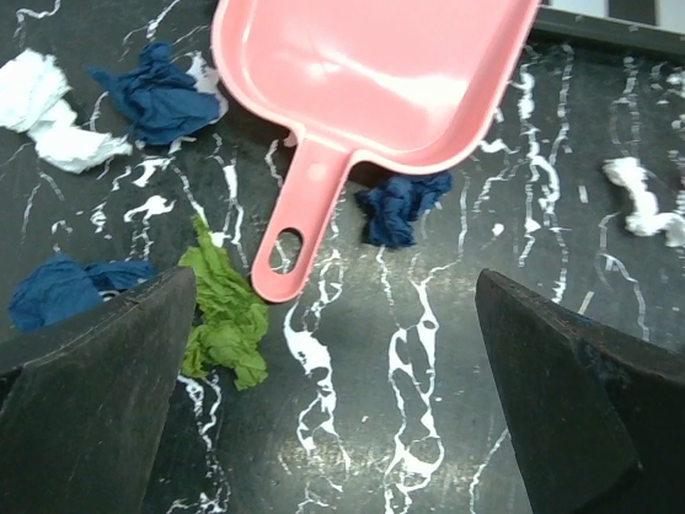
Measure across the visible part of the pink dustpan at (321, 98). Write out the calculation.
True span ≈ 12.7 cm
Edge pixels: (215, 59), (469, 152)
Span in the image = √((469 − 215)² + (152 − 59)²) = 270 px
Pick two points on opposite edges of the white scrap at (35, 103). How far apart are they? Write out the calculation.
True span ≈ 5.8 cm
Edge pixels: (3, 66), (91, 166)
Span in the image = √((91 − 3)² + (166 − 66)²) = 133 px
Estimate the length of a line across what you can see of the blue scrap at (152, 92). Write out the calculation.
True span ≈ 3.6 cm
Edge pixels: (123, 114), (183, 71)
Span in the image = √((183 − 123)² + (114 − 71)²) = 74 px
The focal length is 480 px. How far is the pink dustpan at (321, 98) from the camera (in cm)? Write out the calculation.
Distance = focal length × true span / span in the image = 480 × 12.7 / 270 = 22.6 cm
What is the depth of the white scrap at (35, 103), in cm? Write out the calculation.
Distance = focal length × true span / span in the image = 480 × 5.8 / 133 = 20.9 cm
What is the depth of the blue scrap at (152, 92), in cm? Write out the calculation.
Distance = focal length × true span / span in the image = 480 × 3.6 / 74 = 23.4 cm
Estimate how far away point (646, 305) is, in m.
0.274
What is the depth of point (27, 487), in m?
0.073
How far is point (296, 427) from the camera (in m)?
0.230
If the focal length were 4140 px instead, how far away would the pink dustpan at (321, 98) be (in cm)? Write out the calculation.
Distance = focal length × true span / span in the image = 4140 × 12.7 / 270 = 194.7 cm
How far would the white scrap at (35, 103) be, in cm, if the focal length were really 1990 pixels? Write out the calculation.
Distance = focal length × true span / span in the image = 1990 × 5.8 / 133 = 86.8 cm
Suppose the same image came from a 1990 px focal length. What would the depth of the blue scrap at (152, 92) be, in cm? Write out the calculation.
Distance = focal length × true span / span in the image = 1990 × 3.6 / 74 = 96.8 cm
